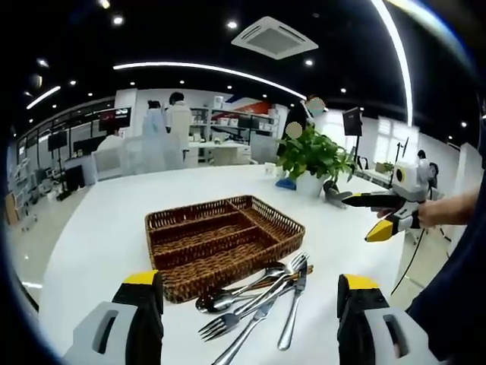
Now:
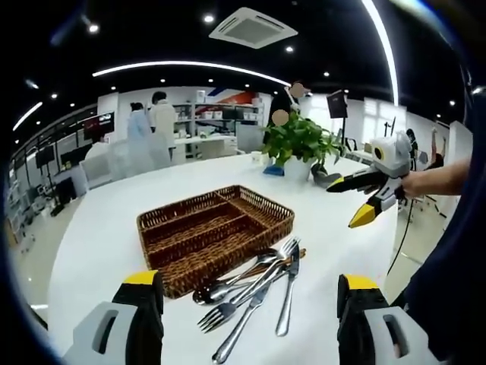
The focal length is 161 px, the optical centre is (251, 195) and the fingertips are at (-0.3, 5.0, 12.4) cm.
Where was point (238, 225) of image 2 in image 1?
[248, 236]
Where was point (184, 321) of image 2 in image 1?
[185, 326]
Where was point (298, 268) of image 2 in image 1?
[305, 284]
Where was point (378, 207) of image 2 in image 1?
[395, 227]
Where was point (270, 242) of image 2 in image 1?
[279, 256]
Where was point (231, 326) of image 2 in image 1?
[234, 337]
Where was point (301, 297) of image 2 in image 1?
[306, 313]
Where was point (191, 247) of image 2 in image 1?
[199, 253]
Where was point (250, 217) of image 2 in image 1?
[261, 229]
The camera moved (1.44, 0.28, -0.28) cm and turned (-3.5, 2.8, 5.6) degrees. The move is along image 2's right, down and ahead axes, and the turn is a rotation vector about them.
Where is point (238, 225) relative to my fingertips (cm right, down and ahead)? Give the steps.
Same point in image 1: (248, 236)
Lens distortion: small
With the camera's turn undone = (248, 236) rotated by (3.5, -2.8, -5.6) degrees = (244, 226)
Disparity in x = 244 − 238 = 6 px, too small to triangulate
Estimated depth ≈ 38.2 cm
Right of the camera = (x − centre x) × depth / focal length = (238 − 251) × 38.2 / 161 = -3.1 cm
Down from the camera = (y − centre y) × depth / focal length = (225 − 195) × 38.2 / 161 = 7.1 cm
From the fingertips = (right, down, depth) − fingertips = (-3.1, 7.1, 38.2) − (-0.3, 5.0, 12.4) = (-2.8, 2.1, 25.8) cm
Between the fingers? no
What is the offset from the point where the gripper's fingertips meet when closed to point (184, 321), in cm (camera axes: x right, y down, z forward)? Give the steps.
Same point in image 1: (185, 326)
Lens distortion: too large to triangulate
Estimated depth ≈ 17.6 cm
Right of the camera ≈ -10.5 cm
Down from the camera ≈ 19.5 cm
From the fingertips = (right, down, depth) − fingertips = (-10.5, 19.5, 17.6) − (-0.3, 5.0, 12.4) = (-10.2, 14.5, 5.2) cm
Between the fingers? no
